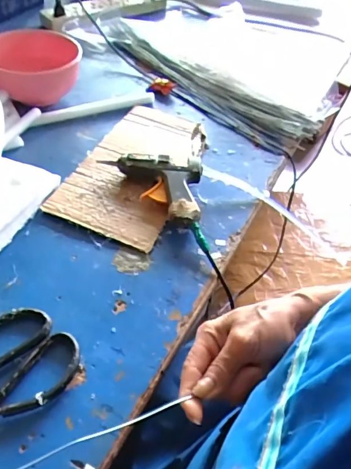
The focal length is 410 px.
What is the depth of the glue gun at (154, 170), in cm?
52.0
